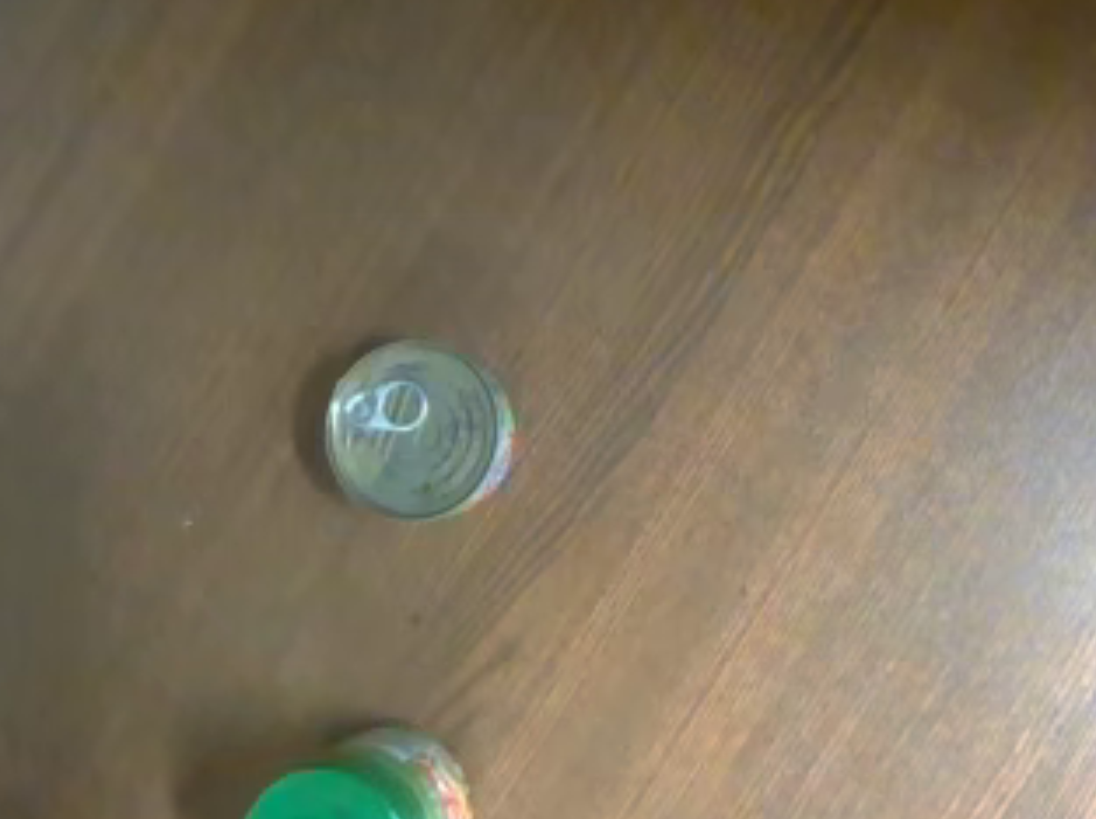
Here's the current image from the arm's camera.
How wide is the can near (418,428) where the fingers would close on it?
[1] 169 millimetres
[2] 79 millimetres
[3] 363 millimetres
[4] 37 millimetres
[2] 79 millimetres
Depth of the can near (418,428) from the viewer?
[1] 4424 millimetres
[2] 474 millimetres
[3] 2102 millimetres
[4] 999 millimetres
[2] 474 millimetres
